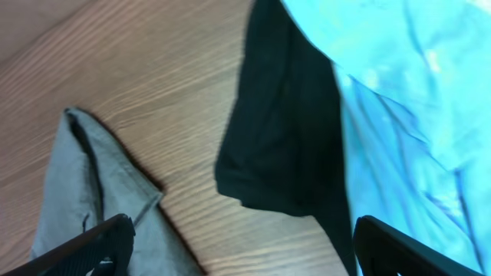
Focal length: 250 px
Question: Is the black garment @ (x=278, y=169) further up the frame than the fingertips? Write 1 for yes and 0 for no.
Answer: 1

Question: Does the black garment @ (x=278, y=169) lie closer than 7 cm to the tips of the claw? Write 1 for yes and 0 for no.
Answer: 0

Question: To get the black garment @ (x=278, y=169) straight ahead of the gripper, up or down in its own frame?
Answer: down

